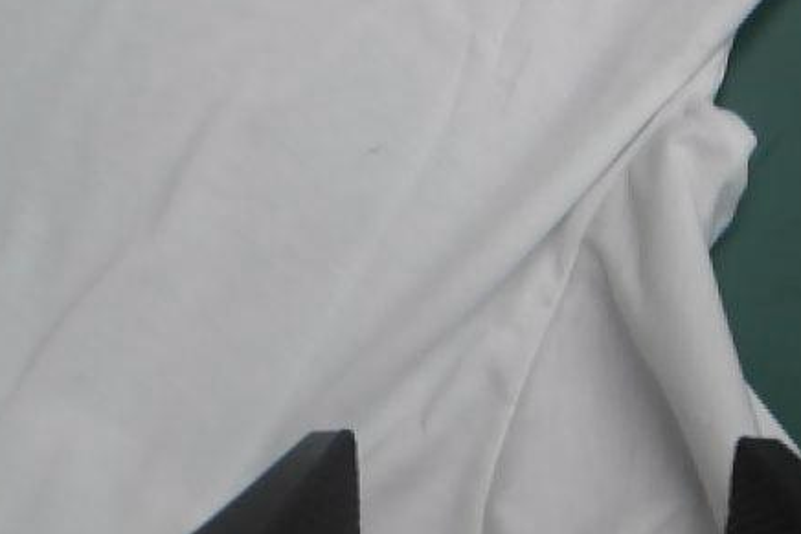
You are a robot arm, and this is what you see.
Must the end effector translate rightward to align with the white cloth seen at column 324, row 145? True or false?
false

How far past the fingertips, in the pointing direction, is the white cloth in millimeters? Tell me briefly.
Around 201 mm to go.

